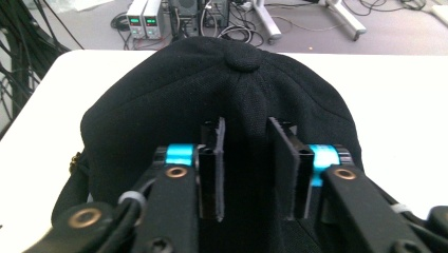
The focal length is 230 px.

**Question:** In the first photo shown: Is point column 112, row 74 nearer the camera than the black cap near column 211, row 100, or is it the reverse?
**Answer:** the black cap near column 211, row 100

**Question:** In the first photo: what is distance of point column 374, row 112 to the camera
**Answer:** 24.0 centimeters

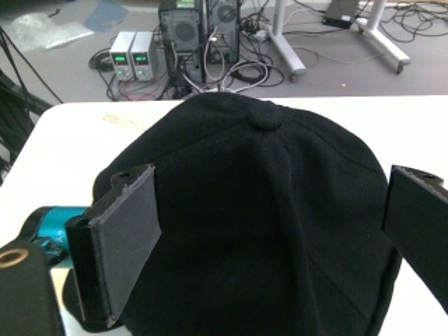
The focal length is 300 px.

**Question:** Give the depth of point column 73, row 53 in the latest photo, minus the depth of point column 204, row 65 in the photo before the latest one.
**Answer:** 159.0 centimeters

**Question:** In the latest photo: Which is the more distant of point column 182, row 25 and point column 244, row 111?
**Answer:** point column 182, row 25

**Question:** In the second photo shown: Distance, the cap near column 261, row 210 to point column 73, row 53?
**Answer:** 188.3 centimeters

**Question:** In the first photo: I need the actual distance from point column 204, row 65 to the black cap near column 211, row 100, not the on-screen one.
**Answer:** 1.8 centimeters

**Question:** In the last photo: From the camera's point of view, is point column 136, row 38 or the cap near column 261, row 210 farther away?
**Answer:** point column 136, row 38

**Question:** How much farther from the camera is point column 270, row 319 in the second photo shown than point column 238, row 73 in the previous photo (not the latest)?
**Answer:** 2.8 centimeters

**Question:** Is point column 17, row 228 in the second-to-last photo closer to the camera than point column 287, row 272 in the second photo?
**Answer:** no

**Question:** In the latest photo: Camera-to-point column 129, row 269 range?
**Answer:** 8.3 centimeters

